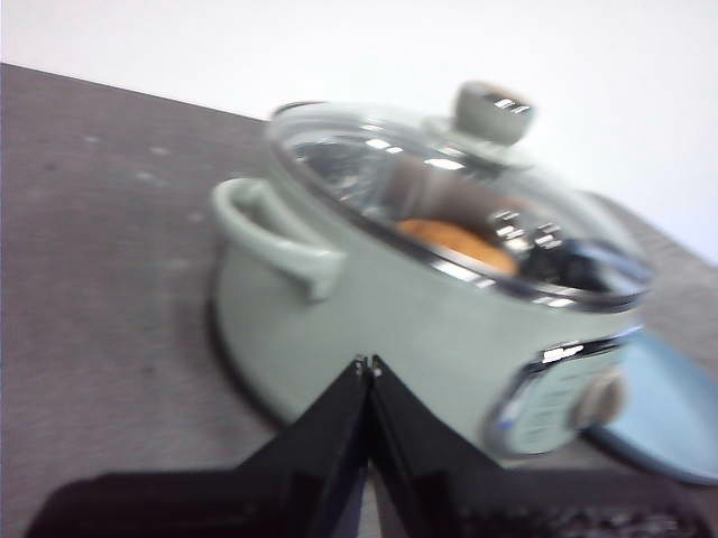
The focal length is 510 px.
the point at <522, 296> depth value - 21.8 centimetres
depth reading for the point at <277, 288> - 24.9 centimetres
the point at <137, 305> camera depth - 33.0 centimetres
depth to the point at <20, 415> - 24.1 centimetres
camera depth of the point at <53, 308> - 30.4 centimetres
